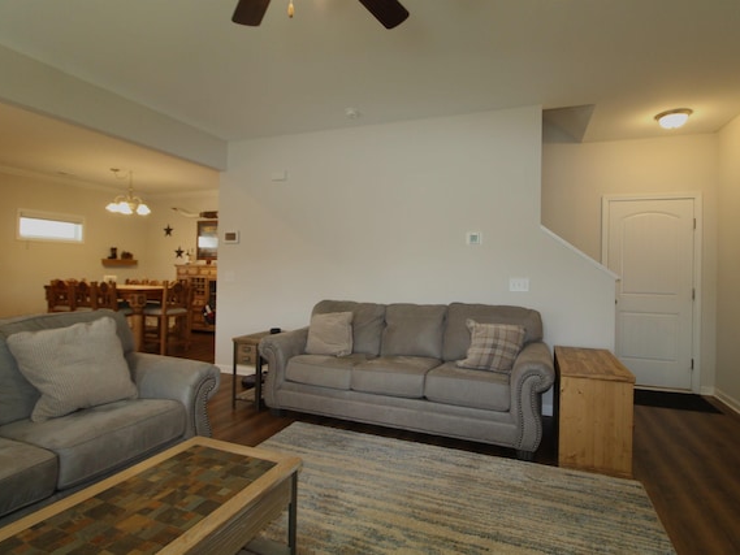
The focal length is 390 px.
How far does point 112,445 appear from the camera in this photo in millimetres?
1817

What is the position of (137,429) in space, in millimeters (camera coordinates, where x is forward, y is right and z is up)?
(1929, -1124, -738)

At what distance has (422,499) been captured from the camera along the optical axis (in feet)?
6.63

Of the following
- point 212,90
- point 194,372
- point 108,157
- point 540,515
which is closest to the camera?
point 540,515

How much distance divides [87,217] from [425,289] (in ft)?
22.1

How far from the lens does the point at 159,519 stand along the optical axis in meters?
1.21

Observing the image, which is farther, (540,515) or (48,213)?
(48,213)

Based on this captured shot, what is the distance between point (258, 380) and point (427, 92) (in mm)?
2811

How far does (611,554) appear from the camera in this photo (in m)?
1.61

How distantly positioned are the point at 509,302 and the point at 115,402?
2976mm

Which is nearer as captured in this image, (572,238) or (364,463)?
(364,463)

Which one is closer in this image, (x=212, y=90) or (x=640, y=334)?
(x=212, y=90)

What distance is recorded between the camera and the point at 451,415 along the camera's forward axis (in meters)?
2.68

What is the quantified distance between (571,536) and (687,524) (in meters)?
0.64

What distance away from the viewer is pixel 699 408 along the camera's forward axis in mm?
3414

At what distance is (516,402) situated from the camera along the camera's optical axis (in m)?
2.47

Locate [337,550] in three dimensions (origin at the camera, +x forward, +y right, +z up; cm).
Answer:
(166, -14, -116)

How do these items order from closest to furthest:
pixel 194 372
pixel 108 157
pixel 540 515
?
pixel 540 515, pixel 194 372, pixel 108 157

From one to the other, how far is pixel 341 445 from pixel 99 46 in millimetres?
3175

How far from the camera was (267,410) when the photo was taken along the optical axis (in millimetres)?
3412

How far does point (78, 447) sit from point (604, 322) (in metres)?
3.55

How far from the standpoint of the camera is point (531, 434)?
7.97 feet

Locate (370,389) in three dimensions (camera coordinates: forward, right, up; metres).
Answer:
(2.91, 0.01, -0.84)
